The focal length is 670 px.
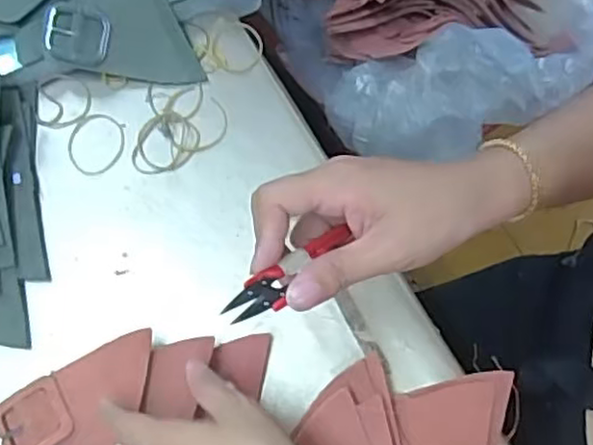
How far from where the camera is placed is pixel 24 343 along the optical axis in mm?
478

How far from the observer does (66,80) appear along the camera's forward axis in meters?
0.55

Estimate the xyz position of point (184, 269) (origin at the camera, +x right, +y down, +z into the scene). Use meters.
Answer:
(-0.082, 0.034, 0.493)

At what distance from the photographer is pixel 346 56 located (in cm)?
66.6

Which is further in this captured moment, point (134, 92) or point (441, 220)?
point (134, 92)

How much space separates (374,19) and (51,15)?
34.8cm

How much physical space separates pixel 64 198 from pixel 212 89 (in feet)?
0.47

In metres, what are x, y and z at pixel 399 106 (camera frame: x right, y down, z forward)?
(0.098, -0.110, 0.638)

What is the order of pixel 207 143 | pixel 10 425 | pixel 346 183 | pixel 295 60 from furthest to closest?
pixel 295 60, pixel 207 143, pixel 10 425, pixel 346 183

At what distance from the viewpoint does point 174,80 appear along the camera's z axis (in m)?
0.55

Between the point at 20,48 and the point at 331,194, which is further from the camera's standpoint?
the point at 20,48

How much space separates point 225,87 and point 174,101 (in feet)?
0.14

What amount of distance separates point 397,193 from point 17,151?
318 millimetres

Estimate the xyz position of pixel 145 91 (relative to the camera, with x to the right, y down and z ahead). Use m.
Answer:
(-0.120, -0.105, 0.542)

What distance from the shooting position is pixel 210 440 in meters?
0.36

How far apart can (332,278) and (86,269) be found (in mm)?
240

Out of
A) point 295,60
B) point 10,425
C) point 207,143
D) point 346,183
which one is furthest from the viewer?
point 295,60

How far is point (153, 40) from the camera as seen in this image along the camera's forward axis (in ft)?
1.77

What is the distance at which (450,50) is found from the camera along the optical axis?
64.1cm

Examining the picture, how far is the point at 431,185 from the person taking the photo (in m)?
0.34

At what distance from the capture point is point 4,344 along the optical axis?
0.48 metres

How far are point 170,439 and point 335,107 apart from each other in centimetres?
39.9

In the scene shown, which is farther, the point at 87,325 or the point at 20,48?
the point at 20,48
